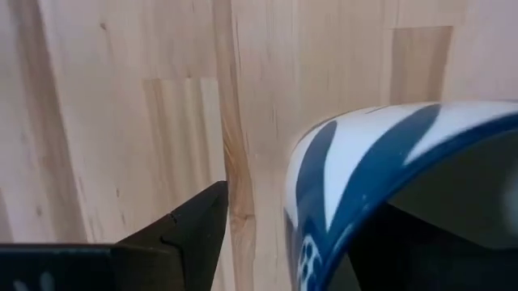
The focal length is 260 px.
Prompt: So is the blue-patterned mug left of the fingers, or right of them?
Response: Right

Prompt: The blue-patterned mug relative to the end effector axis, up/down, as seen from the wrist camera? Give it in m.
Response: Up 0.035 metres

